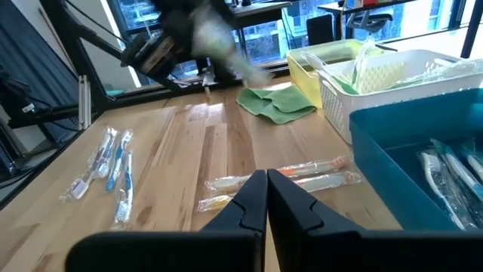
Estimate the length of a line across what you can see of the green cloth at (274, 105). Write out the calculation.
Physical span: about 14.5 cm
Opposite edges: (243, 107), (310, 103)
Span in the image = sqrt((310 - 243)^2 + (107 - 103)^2) = 67 px
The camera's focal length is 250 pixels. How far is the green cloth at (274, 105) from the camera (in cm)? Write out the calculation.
Distance = focal length * physical span / span in the image = 250 * 14.5 / 67 = 54.1 cm
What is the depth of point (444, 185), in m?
0.263
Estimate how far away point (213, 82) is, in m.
0.682
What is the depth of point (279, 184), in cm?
8.7
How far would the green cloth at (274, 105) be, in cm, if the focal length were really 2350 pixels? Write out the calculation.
Distance = focal length * physical span / span in the image = 2350 * 14.5 / 67 = 508.6 cm
